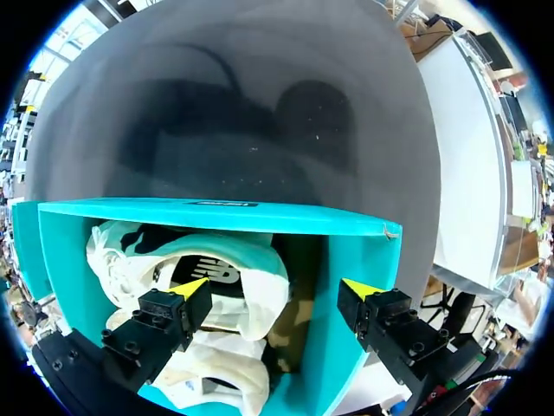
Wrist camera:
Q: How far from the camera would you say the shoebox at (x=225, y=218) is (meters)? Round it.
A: 0.08 m
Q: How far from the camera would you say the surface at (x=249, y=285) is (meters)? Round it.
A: 0.12 m
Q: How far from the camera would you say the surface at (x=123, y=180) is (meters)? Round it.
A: 0.21 m
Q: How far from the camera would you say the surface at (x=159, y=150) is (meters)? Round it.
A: 0.21 m
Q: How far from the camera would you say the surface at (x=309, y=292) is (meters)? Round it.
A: 0.22 m
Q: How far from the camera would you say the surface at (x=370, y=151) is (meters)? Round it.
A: 0.22 m
